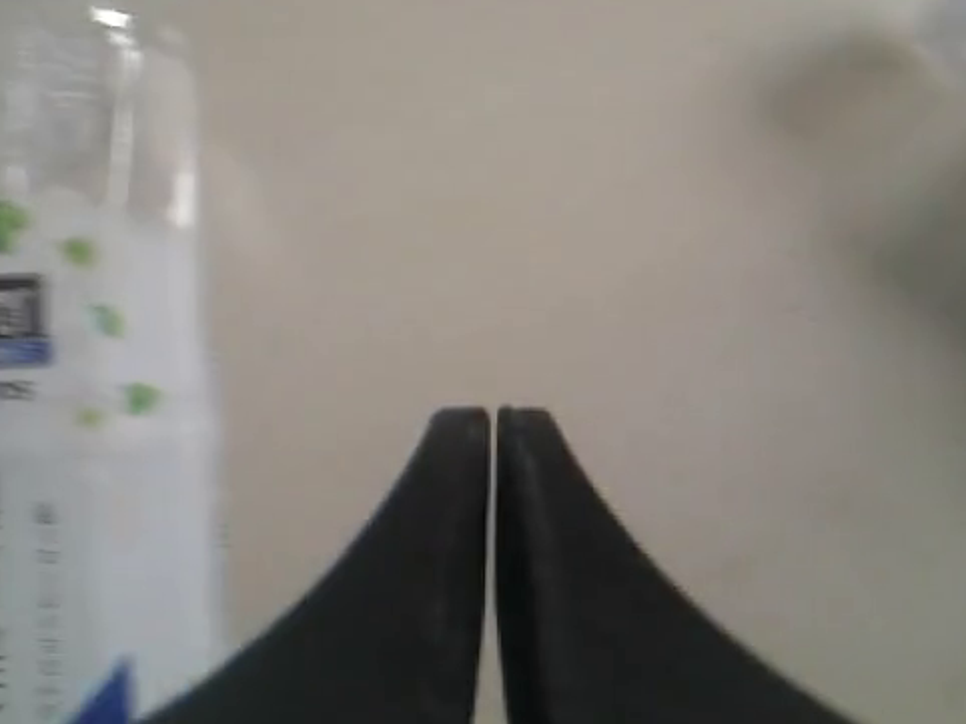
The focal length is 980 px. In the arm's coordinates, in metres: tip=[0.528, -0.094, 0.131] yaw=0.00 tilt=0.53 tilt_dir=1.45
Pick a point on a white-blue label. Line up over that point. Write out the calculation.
White-blue label: at (59, 386)
Where the gripper would land: (460, 427)
Error right in the image ≈ -0.085 m
Error up in the image ≈ 0.011 m
Image right, in the arm's axes = (cos(yaw), sin(yaw)) = (cos(0.00), sin(0.00)) = (1.000, 0.000)
Image up, in the arm's axes = (-sin(yaw), cos(yaw)) = (0.000, 1.000)
Move = error right × image right + error up × image up = -0.085 × (1.000, 0.000) + 0.011 × (0.000, 1.000) = (-0.085, 0.011) m
Goal = tip + move = (0.528, -0.094) + (-0.085, 0.011) = (0.443, -0.083) m
Distance to move = √((-0.085)² + 0.011²) = 0.086 m
Already lined up (within 0.02 m)? 0.086 ≥ 0.02, so no
